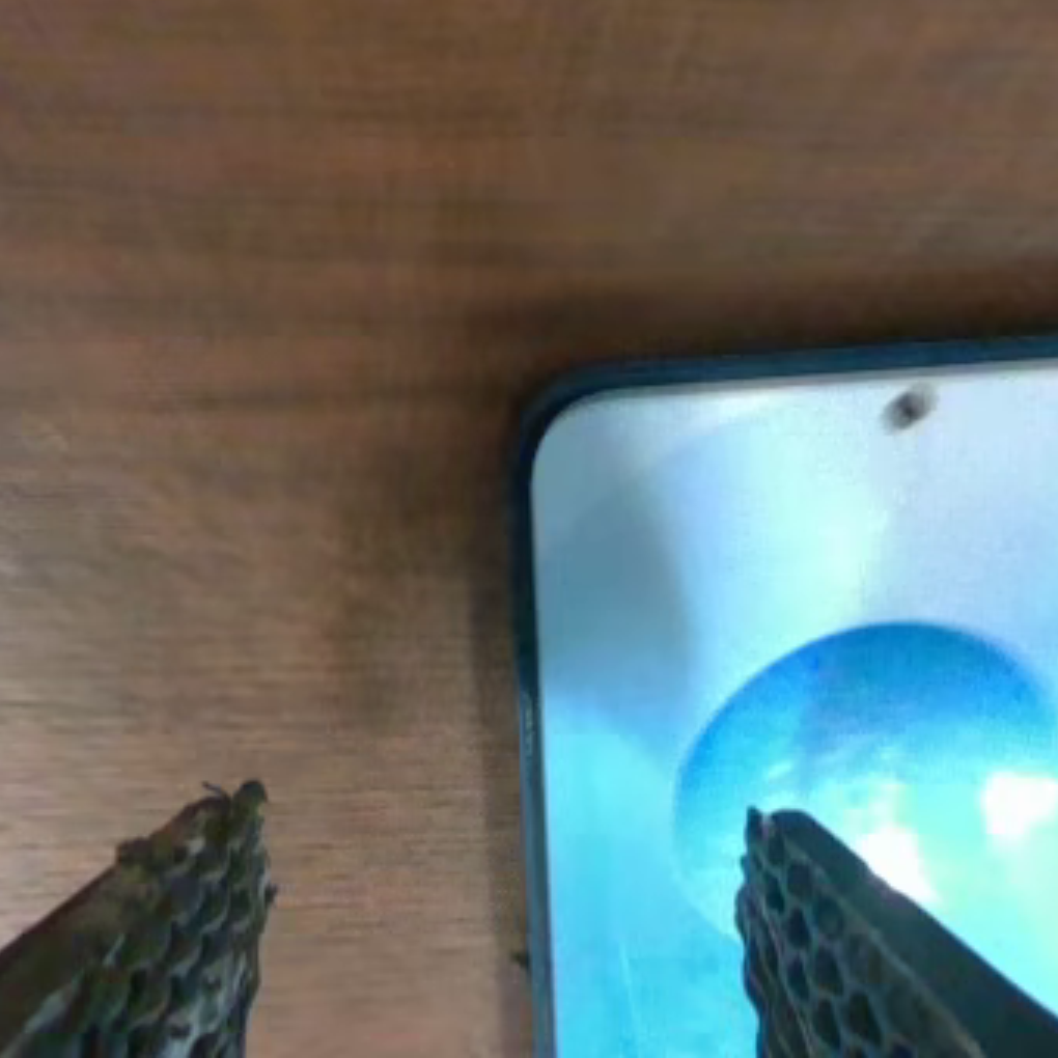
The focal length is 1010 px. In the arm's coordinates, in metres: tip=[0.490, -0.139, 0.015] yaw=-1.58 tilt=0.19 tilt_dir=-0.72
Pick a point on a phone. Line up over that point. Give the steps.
Phone: at (875, 555)
Going straight down, the gripper lands at: (491, 740)
Gap right in the picture: about 0.038 m
Gap up in the picture: about 0.024 m
Picture right, in the arm's axes = (cos(yaw), sin(yaw)) = (cos(-1.58), sin(-1.58)) = (-0.009, -1.000)
Picture up, in the arm's axes = (-sin(yaw), cos(yaw)) = (1.000, -0.009)
Move = gap right * picture right + gap up * picture up = 0.038 * (-0.009, -1.000) + 0.024 * (1.000, -0.009) = (0.024, -0.038) m
Goal = tip + move = (0.490, -0.139) + (0.024, -0.038) = (0.514, -0.177) m
Length of the move = sqrt(0.024^2 + (-0.038)^2) = 0.045 m
Lined up already (within 0.02 m)? 0.045 >= 0.02, so no
